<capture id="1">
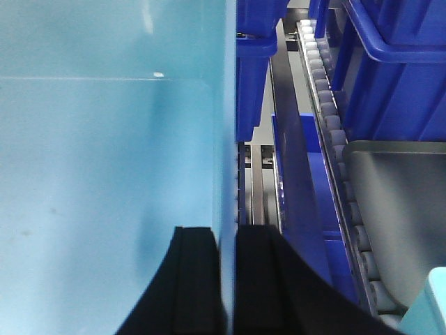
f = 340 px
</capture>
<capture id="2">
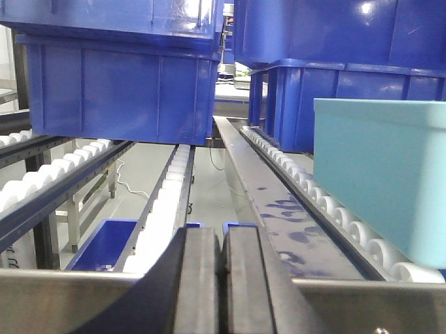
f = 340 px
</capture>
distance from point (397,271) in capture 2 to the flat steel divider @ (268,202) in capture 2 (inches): 5.6
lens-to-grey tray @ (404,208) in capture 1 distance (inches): 16.8
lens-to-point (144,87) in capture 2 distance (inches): 24.5
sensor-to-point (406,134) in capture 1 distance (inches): 19.4
